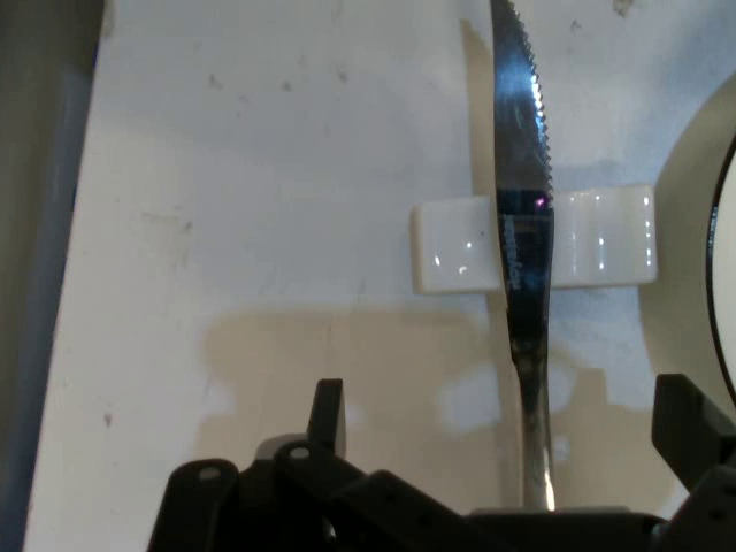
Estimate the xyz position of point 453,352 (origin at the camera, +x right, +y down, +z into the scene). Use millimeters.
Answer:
(30, 27, 242)

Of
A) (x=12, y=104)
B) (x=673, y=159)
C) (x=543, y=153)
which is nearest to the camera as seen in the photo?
(x=543, y=153)

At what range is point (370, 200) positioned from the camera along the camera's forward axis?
247 mm

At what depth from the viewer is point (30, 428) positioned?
0.289 metres

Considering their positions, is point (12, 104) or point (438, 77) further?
point (12, 104)

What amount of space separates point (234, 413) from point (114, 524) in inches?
2.43

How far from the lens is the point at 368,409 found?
0.246m

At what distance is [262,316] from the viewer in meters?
0.252

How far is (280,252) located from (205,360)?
48mm

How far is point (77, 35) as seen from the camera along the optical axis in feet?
0.936

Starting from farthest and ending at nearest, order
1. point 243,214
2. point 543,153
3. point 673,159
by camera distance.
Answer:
point 243,214, point 673,159, point 543,153

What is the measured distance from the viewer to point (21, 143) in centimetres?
29.9

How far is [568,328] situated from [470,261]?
1.65 inches

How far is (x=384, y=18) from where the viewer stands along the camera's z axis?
0.248m

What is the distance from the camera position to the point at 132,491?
0.847 ft

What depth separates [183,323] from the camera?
10.10 inches

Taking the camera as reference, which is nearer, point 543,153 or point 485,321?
point 543,153

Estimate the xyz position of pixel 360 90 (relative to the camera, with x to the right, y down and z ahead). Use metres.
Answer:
(-0.003, -0.066, 0.249)

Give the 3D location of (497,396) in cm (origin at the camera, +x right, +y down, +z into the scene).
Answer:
(4.4, 4.2, 24.0)

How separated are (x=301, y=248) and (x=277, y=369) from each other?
0.045 meters

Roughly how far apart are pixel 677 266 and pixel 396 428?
0.109 m

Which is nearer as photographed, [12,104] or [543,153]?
[543,153]

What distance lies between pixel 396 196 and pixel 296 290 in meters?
0.049
